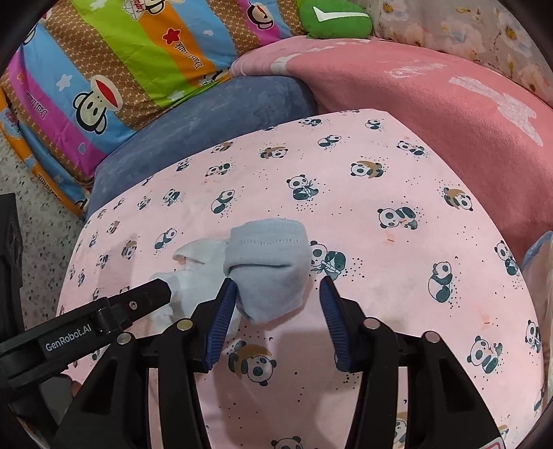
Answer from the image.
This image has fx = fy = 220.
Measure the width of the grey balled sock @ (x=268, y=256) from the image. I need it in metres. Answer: About 0.046 metres.
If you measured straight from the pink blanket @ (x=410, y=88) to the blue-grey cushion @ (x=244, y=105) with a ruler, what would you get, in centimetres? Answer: That's roughly 39.2 centimetres.
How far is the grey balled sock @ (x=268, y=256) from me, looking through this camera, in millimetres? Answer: The grey balled sock @ (x=268, y=256) sits about 115 millimetres away.
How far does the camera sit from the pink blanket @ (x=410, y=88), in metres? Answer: Somewhere near 0.247 metres.
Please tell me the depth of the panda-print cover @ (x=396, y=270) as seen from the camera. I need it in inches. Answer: Depth: 5.4 inches.
